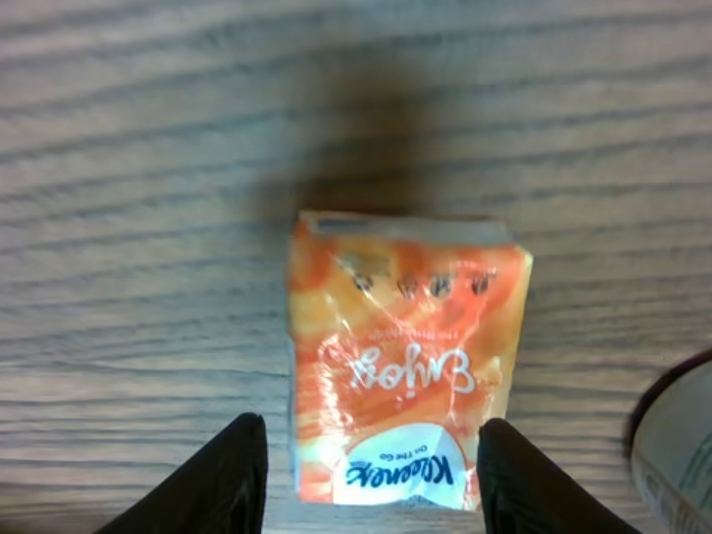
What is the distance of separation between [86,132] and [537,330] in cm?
12.8

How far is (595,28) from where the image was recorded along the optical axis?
10.8 centimetres

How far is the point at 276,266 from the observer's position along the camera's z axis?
129mm

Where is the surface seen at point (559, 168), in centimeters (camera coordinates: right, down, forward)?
(5.2, -2.5, 11.9)

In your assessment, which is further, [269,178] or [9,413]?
[9,413]

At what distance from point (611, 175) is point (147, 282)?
0.409ft

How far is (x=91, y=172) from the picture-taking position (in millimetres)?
120

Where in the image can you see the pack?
[404,356]

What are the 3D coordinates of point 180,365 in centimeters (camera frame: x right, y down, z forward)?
(-5.0, 2.8, 14.0)

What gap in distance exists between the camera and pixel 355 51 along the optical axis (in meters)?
0.11

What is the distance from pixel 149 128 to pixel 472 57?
0.08 m

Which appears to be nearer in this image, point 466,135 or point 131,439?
point 466,135

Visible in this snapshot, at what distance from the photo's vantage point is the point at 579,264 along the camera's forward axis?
12.8 cm

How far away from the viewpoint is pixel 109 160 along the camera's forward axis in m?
0.12

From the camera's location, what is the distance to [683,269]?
129 millimetres

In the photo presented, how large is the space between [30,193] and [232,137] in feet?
0.17

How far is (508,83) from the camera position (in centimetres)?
11.2

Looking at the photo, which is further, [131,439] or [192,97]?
[131,439]
